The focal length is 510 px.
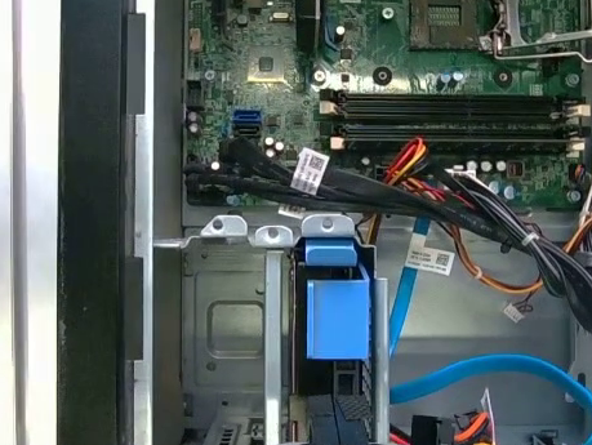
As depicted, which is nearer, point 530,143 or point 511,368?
point 511,368

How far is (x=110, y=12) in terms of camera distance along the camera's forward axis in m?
0.155

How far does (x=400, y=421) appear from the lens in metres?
0.328

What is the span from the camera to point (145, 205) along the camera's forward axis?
0.161m

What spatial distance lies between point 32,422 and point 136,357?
226 millimetres

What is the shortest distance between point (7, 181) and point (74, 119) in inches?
8.44

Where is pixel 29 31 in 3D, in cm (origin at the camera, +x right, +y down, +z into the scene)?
(-17.4, -12.5, 33.3)

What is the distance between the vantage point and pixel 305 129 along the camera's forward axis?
314 millimetres

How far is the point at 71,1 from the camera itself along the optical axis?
155mm

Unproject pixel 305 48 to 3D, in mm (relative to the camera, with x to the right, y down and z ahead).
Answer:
(5, -99, 291)

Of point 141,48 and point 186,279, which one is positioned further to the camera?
point 186,279

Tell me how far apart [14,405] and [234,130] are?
0.226 meters

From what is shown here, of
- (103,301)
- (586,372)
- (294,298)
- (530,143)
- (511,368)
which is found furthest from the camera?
(530,143)

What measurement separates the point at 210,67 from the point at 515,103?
18.7cm

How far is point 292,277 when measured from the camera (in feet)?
0.583

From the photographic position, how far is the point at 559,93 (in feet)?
1.032

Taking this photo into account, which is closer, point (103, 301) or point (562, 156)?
point (103, 301)

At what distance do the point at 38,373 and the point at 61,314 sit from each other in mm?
214

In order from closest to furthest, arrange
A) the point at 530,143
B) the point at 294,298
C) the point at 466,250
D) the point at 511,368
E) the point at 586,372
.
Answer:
the point at 294,298
the point at 511,368
the point at 586,372
the point at 530,143
the point at 466,250

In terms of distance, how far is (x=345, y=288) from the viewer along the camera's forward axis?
0.172 meters

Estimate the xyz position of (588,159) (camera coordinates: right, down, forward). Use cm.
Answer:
(18.5, -4.0, 32.0)

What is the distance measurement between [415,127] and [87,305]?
0.221m

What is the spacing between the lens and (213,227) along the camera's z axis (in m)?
0.170
